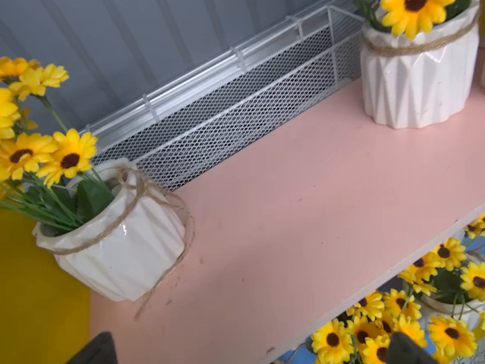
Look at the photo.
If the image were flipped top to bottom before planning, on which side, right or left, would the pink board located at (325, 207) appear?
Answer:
Right.
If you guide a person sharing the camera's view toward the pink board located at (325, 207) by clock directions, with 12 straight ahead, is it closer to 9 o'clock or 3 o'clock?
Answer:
3 o'clock.
